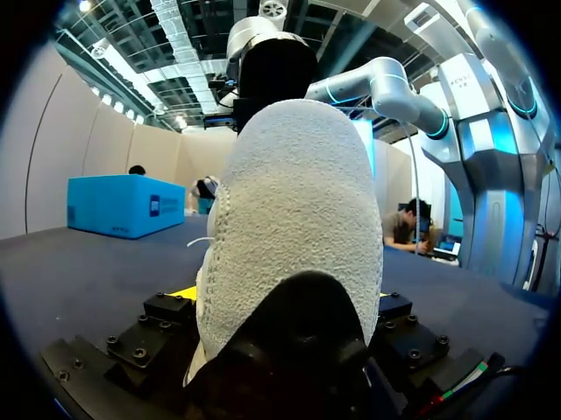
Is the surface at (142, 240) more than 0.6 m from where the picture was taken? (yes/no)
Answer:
no
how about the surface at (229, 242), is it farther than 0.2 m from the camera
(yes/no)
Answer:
no
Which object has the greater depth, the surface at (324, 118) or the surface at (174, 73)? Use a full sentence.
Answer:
Ranking the surface at (324, 118) and the surface at (174, 73) by depth, the farther comes out as the surface at (174, 73).
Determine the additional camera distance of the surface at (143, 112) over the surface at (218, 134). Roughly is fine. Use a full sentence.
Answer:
The distance from the camera to the surface at (143, 112) exceeds that to the surface at (218, 134) by 1.9 m.
